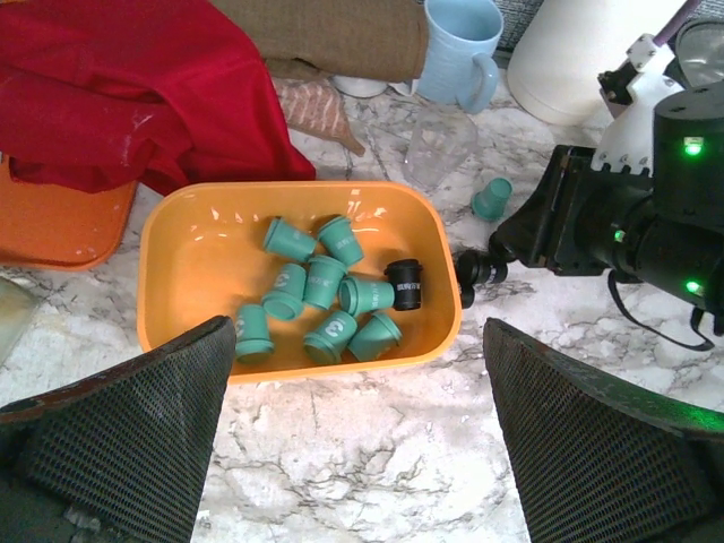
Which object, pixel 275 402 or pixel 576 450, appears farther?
pixel 275 402

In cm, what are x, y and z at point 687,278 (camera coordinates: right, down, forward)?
(18.8, 0.3, 25.3)

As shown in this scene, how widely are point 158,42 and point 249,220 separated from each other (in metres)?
0.166

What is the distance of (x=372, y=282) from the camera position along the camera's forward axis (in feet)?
1.278

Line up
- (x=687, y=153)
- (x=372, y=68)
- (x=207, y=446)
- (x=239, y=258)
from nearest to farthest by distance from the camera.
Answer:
(x=207, y=446), (x=687, y=153), (x=239, y=258), (x=372, y=68)

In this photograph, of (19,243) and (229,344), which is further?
(19,243)

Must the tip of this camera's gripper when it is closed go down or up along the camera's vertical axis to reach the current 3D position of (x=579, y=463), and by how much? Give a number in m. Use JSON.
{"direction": "down", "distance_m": 0.019}

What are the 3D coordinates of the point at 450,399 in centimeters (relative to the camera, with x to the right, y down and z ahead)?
(7.9, 11.3, 39.3)

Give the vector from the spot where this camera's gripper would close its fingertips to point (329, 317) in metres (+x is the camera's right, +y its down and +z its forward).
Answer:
(-0.021, 0.020, 0.228)

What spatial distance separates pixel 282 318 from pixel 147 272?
0.110m

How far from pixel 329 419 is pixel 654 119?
0.304 metres

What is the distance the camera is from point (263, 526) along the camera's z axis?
1.072 ft

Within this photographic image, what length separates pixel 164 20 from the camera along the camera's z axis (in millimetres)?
387

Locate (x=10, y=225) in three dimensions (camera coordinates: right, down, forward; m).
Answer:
(-0.302, -0.041, 0.376)

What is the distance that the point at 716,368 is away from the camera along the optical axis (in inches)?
18.16

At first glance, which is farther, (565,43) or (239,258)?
(565,43)

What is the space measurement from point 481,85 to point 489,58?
2.7cm

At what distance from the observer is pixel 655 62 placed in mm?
297

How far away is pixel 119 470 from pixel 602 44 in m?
0.551

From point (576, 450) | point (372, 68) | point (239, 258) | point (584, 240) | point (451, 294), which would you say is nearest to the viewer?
point (576, 450)

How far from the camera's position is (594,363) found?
0.436m

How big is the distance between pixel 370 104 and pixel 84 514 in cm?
50.4

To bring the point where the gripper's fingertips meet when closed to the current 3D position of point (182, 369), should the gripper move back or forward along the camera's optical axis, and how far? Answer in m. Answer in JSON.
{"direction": "back", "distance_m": 0.043}

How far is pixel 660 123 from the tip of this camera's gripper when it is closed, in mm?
206

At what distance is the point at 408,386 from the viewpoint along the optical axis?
0.391 m

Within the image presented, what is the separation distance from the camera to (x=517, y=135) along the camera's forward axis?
0.540 m

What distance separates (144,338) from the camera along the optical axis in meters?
0.300
